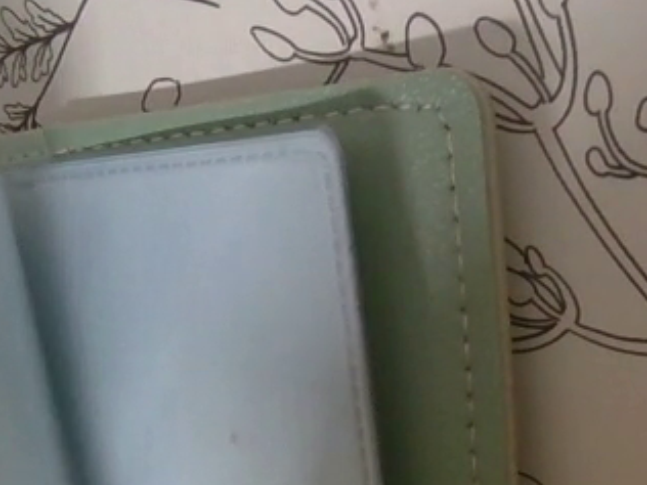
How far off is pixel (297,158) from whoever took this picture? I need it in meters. 0.086
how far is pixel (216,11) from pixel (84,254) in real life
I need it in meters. 0.034
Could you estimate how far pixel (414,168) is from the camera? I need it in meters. 0.083
